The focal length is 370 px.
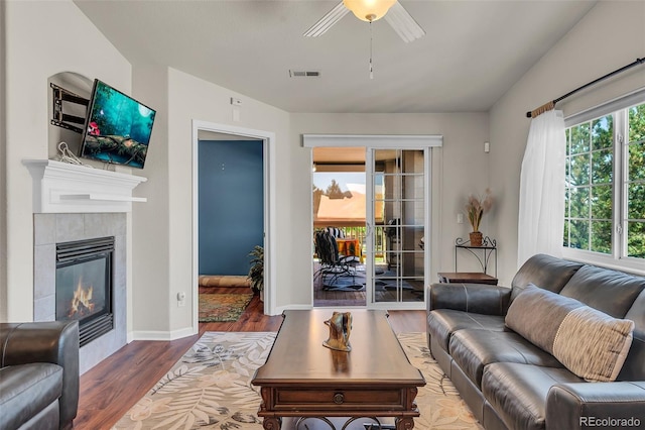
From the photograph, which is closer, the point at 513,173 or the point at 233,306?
the point at 513,173

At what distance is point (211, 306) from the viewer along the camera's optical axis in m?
4.93

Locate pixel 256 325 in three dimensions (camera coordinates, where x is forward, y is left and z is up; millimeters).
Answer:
(4102, 739, -1236)

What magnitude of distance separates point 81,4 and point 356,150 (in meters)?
5.23

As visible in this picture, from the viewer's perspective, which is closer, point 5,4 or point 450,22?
point 5,4

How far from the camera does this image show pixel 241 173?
629cm

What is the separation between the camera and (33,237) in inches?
93.4

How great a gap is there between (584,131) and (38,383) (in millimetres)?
4039

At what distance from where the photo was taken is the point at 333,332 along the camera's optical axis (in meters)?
2.10

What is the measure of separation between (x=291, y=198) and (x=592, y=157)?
10.3 ft

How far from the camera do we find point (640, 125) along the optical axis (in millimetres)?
2512

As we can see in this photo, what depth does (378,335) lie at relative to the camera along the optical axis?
2297 mm

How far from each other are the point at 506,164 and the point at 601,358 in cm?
297

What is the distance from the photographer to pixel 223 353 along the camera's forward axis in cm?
324

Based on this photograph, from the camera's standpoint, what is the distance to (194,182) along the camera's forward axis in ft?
12.7

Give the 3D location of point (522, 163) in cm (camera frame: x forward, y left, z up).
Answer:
(363, -198, 51)

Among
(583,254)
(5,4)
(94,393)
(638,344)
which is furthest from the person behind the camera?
(583,254)

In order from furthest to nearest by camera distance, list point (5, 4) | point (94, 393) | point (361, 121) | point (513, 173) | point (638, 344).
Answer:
1. point (361, 121)
2. point (513, 173)
3. point (94, 393)
4. point (5, 4)
5. point (638, 344)

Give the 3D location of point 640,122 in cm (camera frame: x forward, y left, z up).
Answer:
(251, -218, 63)

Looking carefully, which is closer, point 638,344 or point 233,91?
point 638,344

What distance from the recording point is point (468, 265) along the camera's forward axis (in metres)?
4.78

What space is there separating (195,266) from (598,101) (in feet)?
12.7

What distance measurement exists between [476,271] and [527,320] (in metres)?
2.57
